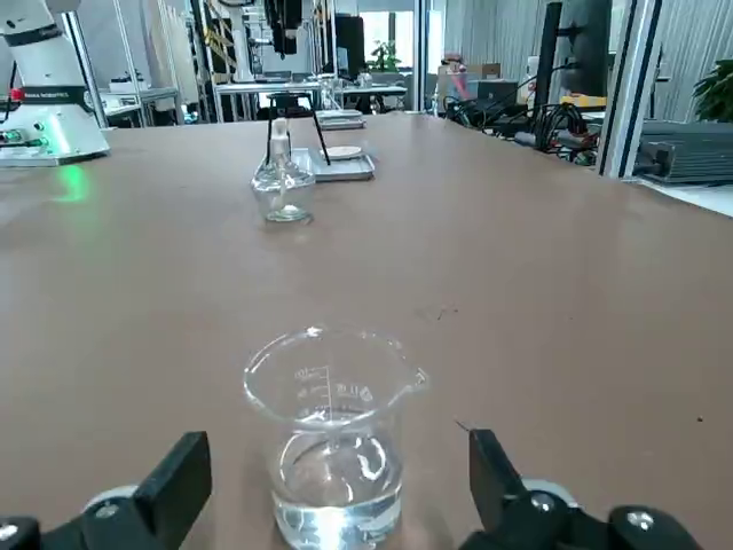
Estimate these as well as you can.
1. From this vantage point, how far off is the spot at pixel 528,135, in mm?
From where the picture was taken, the spot at pixel 528,135 is about 1018 mm away.
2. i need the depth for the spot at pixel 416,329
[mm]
The range from the camera to the spot at pixel 416,329 is 311 mm.
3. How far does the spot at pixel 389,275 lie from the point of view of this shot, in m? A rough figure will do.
The spot at pixel 389,275 appears at a camera distance of 0.39 m.
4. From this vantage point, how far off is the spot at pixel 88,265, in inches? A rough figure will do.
The camera sees the spot at pixel 88,265 at a depth of 17 in.
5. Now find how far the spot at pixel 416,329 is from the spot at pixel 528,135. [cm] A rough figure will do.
A string stretched from the spot at pixel 528,135 to the spot at pixel 416,329 would measure 86 cm.
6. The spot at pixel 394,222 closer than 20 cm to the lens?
Nope.
